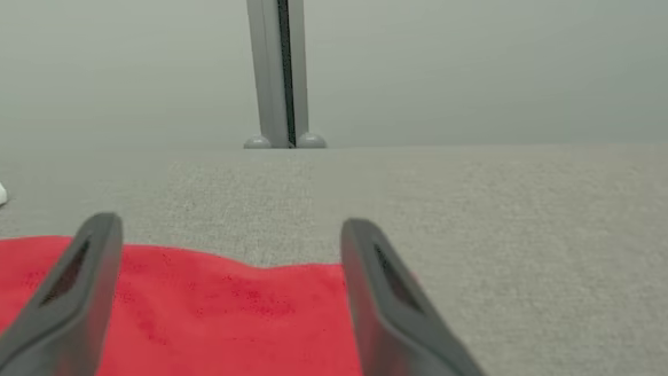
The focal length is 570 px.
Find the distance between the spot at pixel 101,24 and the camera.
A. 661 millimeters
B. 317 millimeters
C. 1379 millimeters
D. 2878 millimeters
A. 661 millimeters
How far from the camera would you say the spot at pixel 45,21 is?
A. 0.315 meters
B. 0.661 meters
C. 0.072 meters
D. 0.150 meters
B. 0.661 meters
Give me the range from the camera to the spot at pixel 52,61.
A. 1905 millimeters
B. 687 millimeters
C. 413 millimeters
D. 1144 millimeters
B. 687 millimeters
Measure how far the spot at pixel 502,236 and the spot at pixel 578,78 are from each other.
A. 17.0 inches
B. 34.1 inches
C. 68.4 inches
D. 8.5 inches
A. 17.0 inches
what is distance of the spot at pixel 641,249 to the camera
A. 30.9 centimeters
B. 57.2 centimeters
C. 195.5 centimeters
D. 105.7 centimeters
A. 30.9 centimeters
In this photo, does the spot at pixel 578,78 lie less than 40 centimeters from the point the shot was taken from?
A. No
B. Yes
A. No
